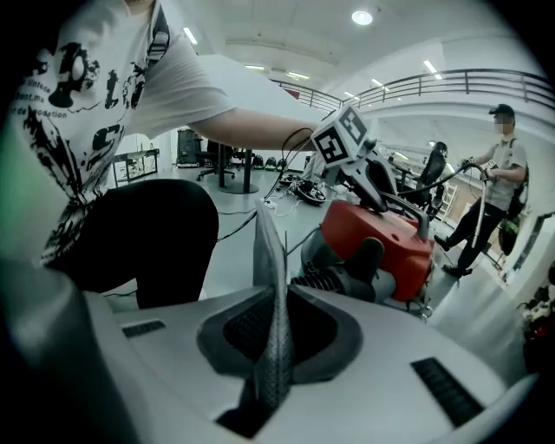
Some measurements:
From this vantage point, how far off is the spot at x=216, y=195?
Around 1411 millimetres

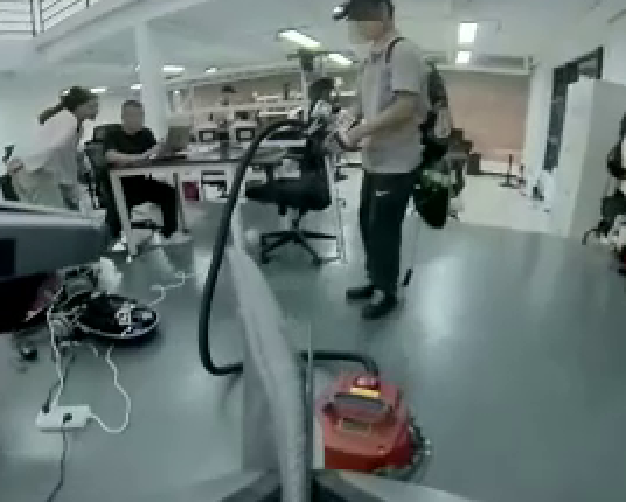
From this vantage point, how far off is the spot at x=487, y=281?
Around 2276 millimetres

